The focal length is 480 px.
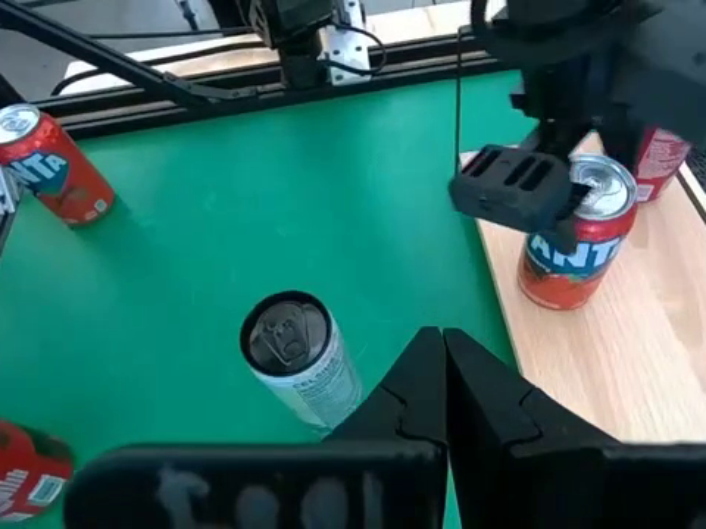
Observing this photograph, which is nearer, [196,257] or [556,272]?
[556,272]

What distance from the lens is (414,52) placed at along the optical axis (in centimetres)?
63.5

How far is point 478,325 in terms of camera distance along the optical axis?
43.2 cm

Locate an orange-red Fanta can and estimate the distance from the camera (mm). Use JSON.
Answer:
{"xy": [567, 257], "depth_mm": 305}

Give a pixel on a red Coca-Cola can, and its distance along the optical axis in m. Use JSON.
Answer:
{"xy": [664, 155], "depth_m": 0.363}

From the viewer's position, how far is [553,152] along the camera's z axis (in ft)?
0.808

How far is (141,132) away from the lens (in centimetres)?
63.8

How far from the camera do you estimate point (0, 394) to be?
0.464m

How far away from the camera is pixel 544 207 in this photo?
0.223m

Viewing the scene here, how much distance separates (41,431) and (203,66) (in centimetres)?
48.6

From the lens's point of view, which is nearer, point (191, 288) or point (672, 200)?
point (672, 200)

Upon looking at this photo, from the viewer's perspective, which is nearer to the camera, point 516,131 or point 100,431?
point 100,431

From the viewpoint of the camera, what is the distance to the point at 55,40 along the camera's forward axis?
0.538m

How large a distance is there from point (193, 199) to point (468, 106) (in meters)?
0.349

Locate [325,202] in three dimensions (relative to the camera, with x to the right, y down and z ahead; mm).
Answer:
(-29, -69, 534)

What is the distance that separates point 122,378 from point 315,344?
268 millimetres

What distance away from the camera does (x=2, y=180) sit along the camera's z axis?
587 mm

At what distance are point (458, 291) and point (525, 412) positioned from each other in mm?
396

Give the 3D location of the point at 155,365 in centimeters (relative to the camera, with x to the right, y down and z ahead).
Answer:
(-18.1, 9.3, 45.7)
